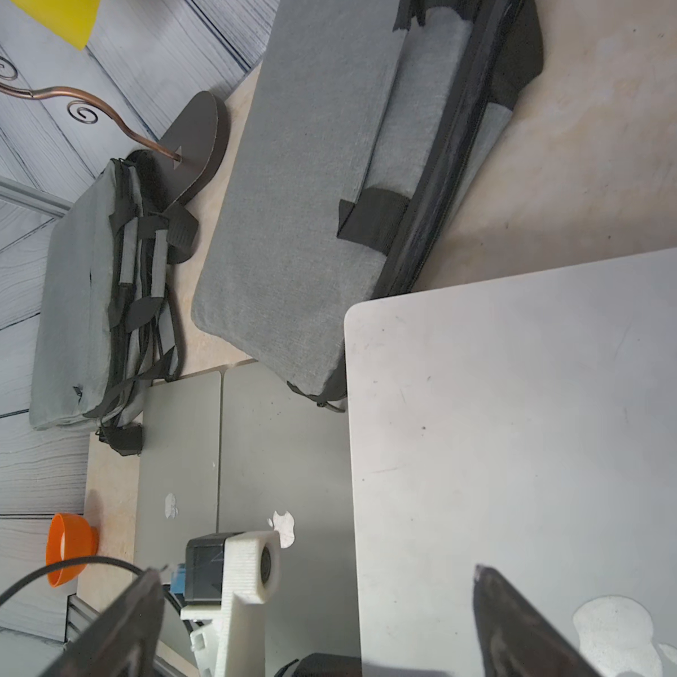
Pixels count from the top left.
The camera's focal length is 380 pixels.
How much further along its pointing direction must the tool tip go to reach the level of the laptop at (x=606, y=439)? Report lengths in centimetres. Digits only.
6
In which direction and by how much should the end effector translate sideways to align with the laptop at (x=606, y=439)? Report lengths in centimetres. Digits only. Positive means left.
-11
